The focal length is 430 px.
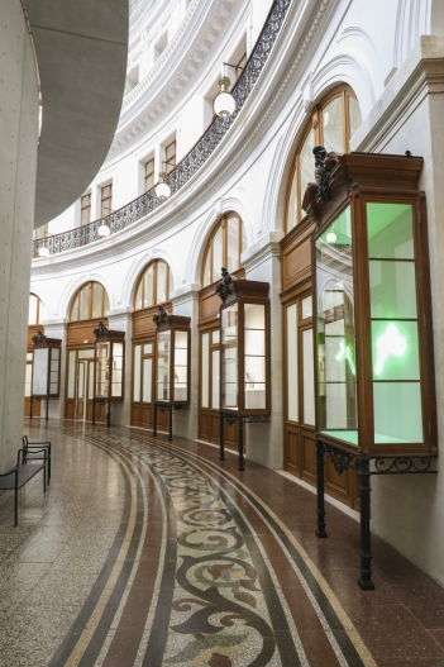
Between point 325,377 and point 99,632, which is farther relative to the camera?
point 325,377

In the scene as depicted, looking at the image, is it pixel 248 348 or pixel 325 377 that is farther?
pixel 248 348

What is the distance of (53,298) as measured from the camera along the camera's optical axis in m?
17.6

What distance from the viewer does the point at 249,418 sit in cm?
760

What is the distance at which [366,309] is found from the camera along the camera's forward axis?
337cm

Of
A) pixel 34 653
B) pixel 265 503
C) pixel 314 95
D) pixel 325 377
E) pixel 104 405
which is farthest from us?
pixel 104 405

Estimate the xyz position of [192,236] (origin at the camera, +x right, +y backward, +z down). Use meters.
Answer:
(-0.78, -11.55, -2.59)

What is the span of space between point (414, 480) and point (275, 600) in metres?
1.51

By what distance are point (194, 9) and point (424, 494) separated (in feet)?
40.4

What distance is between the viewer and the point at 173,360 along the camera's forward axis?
11.2 metres

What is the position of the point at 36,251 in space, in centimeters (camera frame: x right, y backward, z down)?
(-797, -1830, -350)

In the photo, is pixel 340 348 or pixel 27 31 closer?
pixel 340 348

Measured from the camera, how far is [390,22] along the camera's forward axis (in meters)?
4.30

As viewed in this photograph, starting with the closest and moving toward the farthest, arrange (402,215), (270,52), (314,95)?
(402,215)
(314,95)
(270,52)

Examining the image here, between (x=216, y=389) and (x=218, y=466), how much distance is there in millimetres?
2853

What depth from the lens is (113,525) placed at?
4375 millimetres

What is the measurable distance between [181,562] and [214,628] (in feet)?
3.29

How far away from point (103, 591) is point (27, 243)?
17.0ft

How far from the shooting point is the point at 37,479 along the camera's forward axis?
6.48 metres

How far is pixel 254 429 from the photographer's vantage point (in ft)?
26.6

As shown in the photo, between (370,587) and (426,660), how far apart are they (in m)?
0.80

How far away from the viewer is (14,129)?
550 cm

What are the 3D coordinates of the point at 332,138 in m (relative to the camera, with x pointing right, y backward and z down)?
(1.52, -6.06, -2.69)
